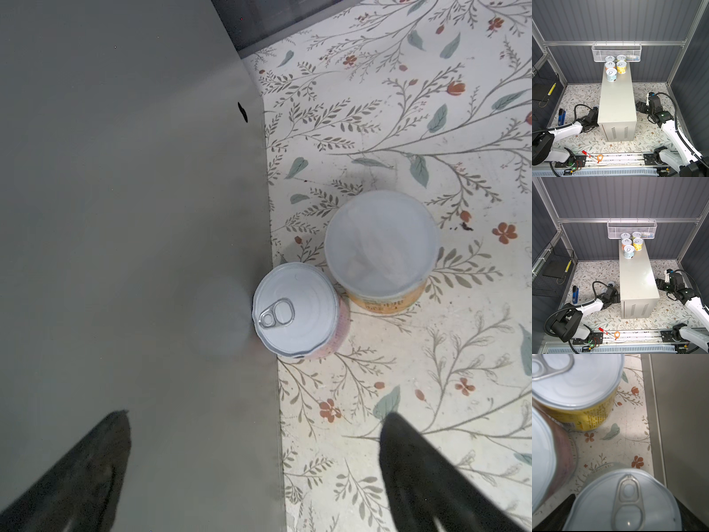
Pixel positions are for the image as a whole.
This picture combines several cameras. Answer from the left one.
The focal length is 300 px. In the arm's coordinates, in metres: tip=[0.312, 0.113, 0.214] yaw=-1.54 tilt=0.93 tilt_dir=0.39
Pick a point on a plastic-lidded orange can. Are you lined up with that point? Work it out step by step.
Plastic-lidded orange can: pixel (381, 244)
Where the gripper would land if lowered straight down: (348, 400)
Gap right in the image ≈ 0.047 m
Gap up in the image ≈ 0.099 m
Image right, in the arm's axes = (cos(yaw), sin(yaw)) = (cos(-1.54), sin(-1.54)) = (0.031, -1.000)
Image up, in the arm's axes = (-sin(yaw), cos(yaw)) = (1.000, 0.031)
Move = gap right · image right + gap up · image up = 0.047 · (0.031, -1.000) + 0.099 · (1.000, 0.031) = (0.100, -0.044) m
New position = tip + move = (0.312, 0.113) + (0.100, -0.044) = (0.412, 0.069) m
Distance to move = √(0.100² + (-0.044)²) = 0.109 m
Lined up (within 0.02 m)? 0.109 ≥ 0.02, so no
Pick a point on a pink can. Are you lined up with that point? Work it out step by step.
Pink can: pixel (299, 312)
Where the gripper would land if lowered straight down: (348, 400)
Gap right in the image ≈ -0.023 m
Gap up in the image ≈ 0.065 m
Image right, in the arm's axes = (cos(yaw), sin(yaw)) = (cos(-1.54), sin(-1.54)) = (0.031, -1.000)
Image up, in the arm's axes = (-sin(yaw), cos(yaw)) = (1.000, 0.031)
Move = gap right · image right + gap up · image up = -0.023 · (0.031, -1.000) + 0.065 · (1.000, 0.031) = (0.064, 0.025) m
New position = tip + move = (0.312, 0.113) + (0.064, 0.025) = (0.376, 0.138) m
Distance to move = √(0.064² + 0.025²) = 0.069 m
Lined up (within 0.02 m)? 0.069 ≥ 0.02, so no
